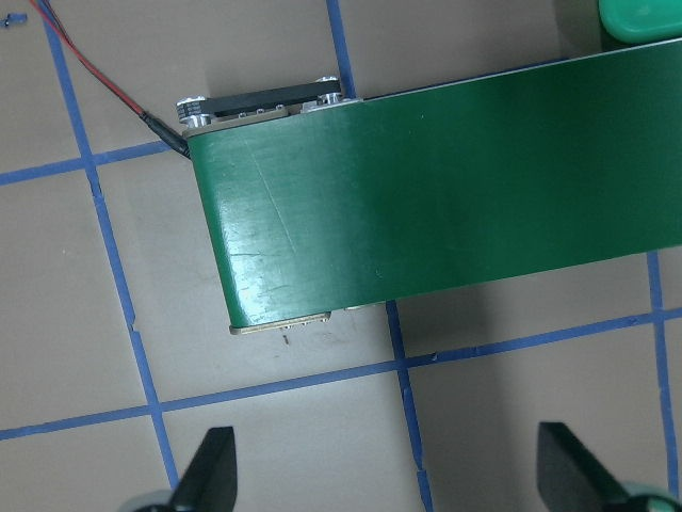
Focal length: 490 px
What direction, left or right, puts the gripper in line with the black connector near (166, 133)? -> My answer: left.
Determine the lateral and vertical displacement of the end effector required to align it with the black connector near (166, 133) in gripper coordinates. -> Move 16.8 centimetres to the left and 13.4 centimetres up.
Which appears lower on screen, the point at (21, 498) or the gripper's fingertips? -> In the frame, the point at (21, 498) appears lower than the gripper's fingertips.
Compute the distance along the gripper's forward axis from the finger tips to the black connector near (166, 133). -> Approximately 28.3 centimetres.
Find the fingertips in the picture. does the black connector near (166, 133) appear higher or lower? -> The black connector near (166, 133) is higher in the picture.
